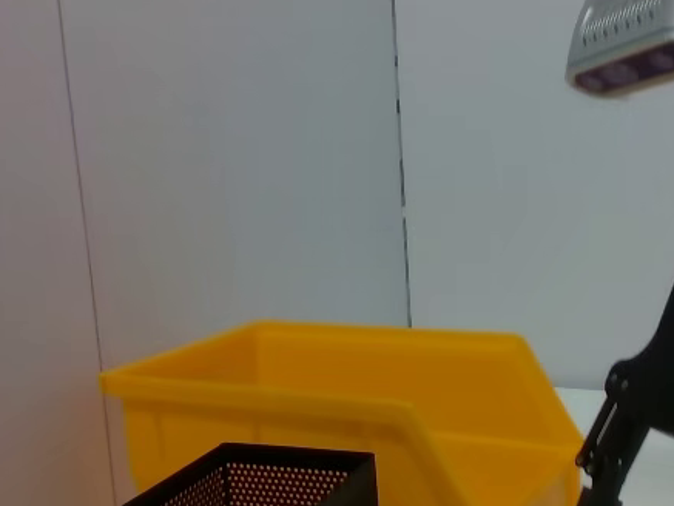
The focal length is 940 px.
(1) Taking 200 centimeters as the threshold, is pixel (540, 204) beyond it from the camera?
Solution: Nope.
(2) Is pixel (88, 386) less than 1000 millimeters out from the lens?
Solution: Yep.
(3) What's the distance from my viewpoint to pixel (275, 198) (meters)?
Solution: 0.710
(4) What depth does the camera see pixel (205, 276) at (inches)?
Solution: 25.2
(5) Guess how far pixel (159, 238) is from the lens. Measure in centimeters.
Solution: 60.0
